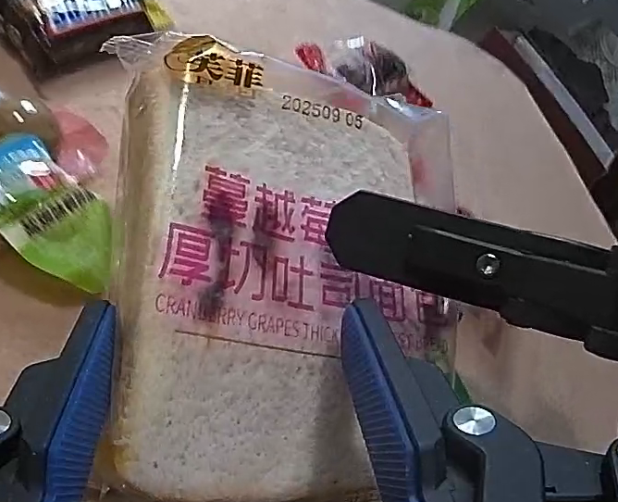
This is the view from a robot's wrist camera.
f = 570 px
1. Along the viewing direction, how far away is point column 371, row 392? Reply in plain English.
In camera coordinates, point column 371, row 392 has a depth of 9.8 cm.
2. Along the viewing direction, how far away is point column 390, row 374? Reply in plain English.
In camera coordinates, point column 390, row 374 has a depth of 9.5 cm.
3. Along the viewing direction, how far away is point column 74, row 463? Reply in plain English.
In camera coordinates, point column 74, row 463 has a depth of 7.9 cm.
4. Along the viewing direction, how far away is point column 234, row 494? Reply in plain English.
In camera coordinates, point column 234, row 494 has a depth of 10.7 cm.
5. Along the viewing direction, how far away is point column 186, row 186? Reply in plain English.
In camera coordinates, point column 186, row 186 has a depth of 12.0 cm.
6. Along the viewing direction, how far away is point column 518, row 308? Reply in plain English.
In camera coordinates, point column 518, row 308 has a depth of 10.8 cm.
